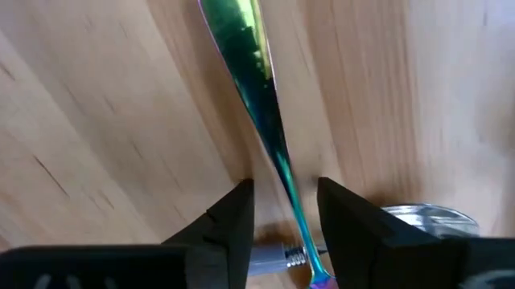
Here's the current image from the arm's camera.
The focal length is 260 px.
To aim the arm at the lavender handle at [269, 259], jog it 0.7cm left and 4.1cm down.
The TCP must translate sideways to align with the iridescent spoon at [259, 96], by 1.1cm left.
